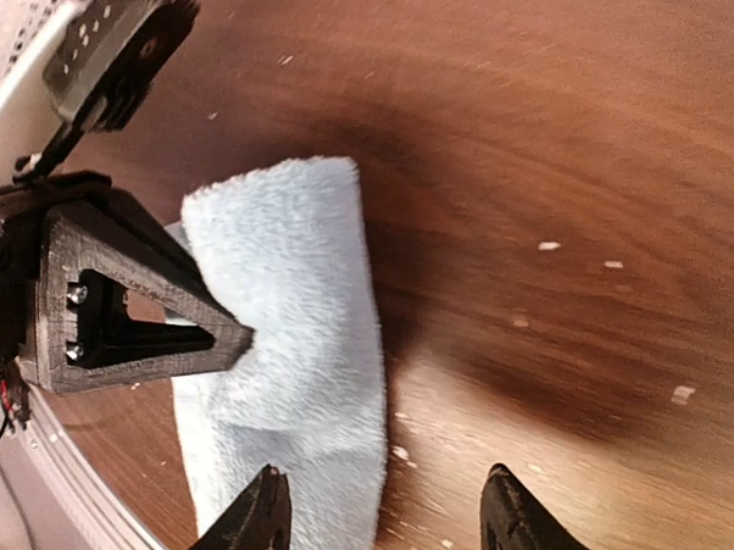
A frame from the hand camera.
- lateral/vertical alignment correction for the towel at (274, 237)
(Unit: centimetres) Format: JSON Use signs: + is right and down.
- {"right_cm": -3.1, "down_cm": -4.8}
